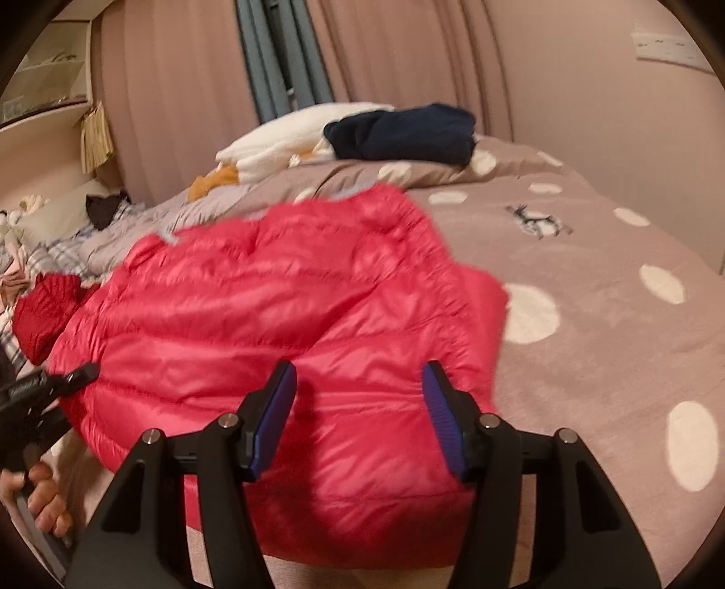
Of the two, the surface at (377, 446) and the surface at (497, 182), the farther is the surface at (497, 182).
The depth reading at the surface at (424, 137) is 493mm.
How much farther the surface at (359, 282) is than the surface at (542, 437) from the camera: 94mm.
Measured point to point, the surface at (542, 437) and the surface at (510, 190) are 478mm apart.
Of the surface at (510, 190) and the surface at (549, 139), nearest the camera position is the surface at (510, 190).
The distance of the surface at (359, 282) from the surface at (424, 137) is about 476mm.
